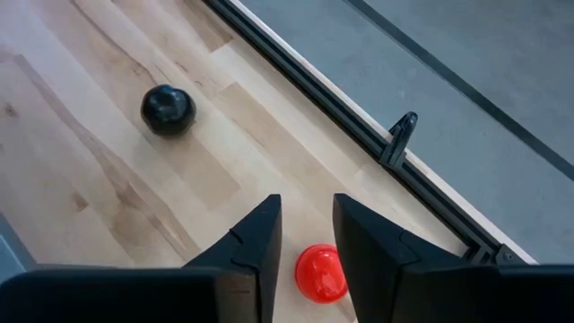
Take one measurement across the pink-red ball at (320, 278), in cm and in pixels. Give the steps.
Physical size ≈ 5.4 cm
Edges: (310, 246), (328, 303)
Apparent size = sqrt((328 - 310)^2 + (303 - 246)^2) = 60 px
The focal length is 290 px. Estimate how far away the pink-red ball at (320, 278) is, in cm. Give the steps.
Distance = focal length * physical size / apparent size = 290 * 5.4 / 60 = 26.1 cm
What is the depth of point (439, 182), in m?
0.339
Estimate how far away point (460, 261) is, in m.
0.061
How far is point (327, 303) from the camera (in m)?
0.269
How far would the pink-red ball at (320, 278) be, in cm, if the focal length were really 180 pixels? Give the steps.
Distance = focal length * physical size / apparent size = 180 * 5.4 / 60 = 16.2 cm
